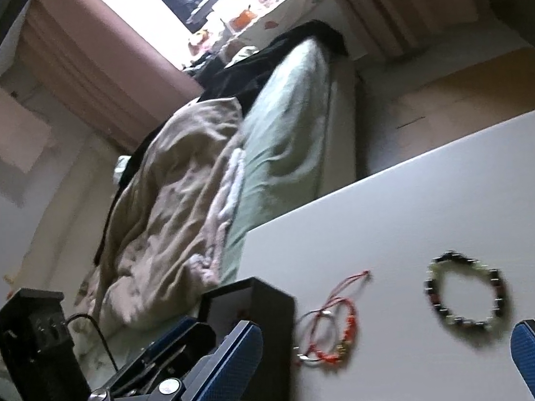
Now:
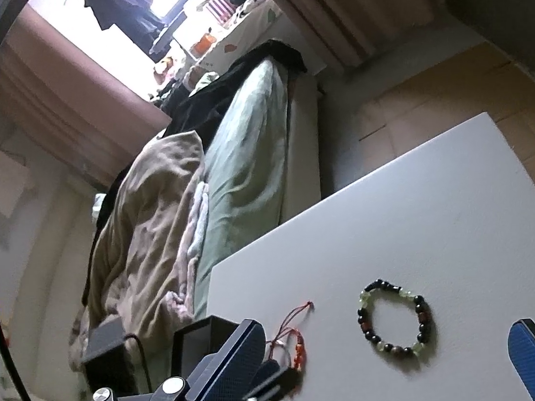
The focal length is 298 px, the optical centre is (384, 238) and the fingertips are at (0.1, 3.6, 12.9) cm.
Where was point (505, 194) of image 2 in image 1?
out of view
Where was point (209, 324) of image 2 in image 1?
[250, 286]
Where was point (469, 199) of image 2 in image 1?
out of view
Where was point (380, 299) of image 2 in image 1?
[451, 271]
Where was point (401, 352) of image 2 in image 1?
[474, 326]
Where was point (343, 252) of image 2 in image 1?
[408, 222]
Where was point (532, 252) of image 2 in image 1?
out of view
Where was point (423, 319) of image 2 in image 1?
[500, 293]
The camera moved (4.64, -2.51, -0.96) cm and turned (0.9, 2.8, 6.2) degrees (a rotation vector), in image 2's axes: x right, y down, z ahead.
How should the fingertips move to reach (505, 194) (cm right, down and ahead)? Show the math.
Same point in image 1: out of view, so can't triangulate
Depth by eye ≈ 21.4 cm
Right of the camera ≈ 9.3 cm
Down from the camera ≈ -3.4 cm
Offset = (right, down, depth) - fingertips = (9.3, -3.4, 21.4) - (0.1, 3.6, 12.9) = (9.2, -7.0, 8.5) cm
Would the fingertips close on that exact spot? no
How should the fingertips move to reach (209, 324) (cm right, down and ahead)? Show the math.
Same point in image 1: (250, 286)
Lens distortion: too large to triangulate
Depth by eye ≈ 27.0 cm
Right of the camera ≈ -18.7 cm
Down from the camera ≈ 9.2 cm
Offset = (right, down, depth) - fingertips = (-18.7, 9.2, 27.0) - (0.1, 3.6, 12.9) = (-18.8, 5.6, 14.1) cm
Would the fingertips close on that exact spot? no
